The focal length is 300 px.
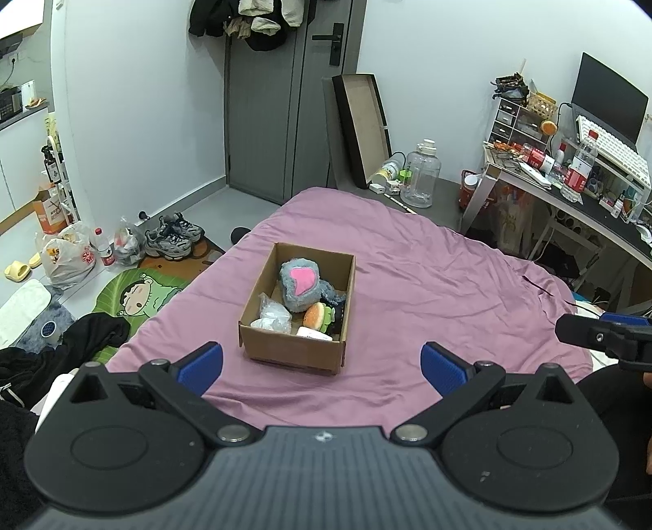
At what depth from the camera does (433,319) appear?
1.781 feet

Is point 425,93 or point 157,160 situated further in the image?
point 157,160

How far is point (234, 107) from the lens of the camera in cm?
146.9

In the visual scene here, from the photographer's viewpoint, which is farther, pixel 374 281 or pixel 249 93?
pixel 249 93

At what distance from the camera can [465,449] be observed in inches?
1.99

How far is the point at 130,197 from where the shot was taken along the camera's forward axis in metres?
1.207

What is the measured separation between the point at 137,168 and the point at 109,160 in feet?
0.553

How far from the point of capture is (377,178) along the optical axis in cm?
101.3

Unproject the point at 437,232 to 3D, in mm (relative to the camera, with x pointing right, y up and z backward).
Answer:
(303, 103, -760)

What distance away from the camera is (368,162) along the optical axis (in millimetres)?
1048

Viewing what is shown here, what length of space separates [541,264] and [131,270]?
172.3 centimetres

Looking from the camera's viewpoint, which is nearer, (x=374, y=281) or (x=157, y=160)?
(x=374, y=281)

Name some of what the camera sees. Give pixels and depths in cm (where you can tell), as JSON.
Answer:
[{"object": "burger plush", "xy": [317, 315], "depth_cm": 48.1}, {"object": "pink heart", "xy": [302, 285], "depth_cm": 49.4}, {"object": "cardboard box", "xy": [285, 351], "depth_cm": 42.2}, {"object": "grey door", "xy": [285, 102], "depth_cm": 131.8}, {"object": "purple bedspread", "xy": [428, 294], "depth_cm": 59.9}, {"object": "clear plastic bag", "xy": [274, 315]}]

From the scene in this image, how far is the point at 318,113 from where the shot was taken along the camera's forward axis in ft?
4.188

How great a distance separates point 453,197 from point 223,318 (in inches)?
36.09

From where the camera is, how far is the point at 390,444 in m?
0.056

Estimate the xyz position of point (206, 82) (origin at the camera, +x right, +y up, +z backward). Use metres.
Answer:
(-0.610, 0.987, -1.279)

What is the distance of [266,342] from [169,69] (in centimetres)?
137.8
